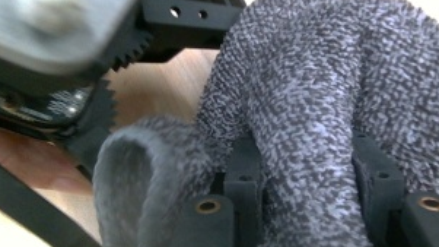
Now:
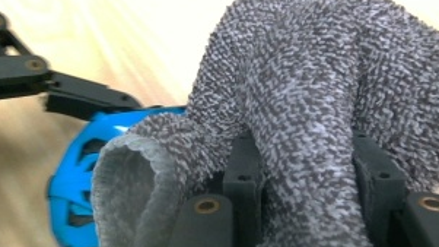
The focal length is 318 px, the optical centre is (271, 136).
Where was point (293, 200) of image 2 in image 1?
moved
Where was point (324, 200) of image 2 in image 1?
moved
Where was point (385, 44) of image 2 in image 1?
moved
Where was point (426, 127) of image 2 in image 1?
moved
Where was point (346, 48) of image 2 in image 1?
moved
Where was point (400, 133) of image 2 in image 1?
moved
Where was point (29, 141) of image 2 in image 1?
[193, 96]
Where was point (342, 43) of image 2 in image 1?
moved
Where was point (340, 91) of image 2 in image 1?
moved
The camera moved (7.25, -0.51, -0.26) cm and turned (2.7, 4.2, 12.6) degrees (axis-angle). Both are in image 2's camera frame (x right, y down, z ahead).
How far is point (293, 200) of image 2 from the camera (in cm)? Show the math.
Match in image 1: it moved, so can't triangulate
Depth by eye ≈ 7.0 cm
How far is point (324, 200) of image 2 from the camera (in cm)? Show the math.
Match in image 1: it moved, so can't triangulate
Depth by eye ≈ 6.8 cm
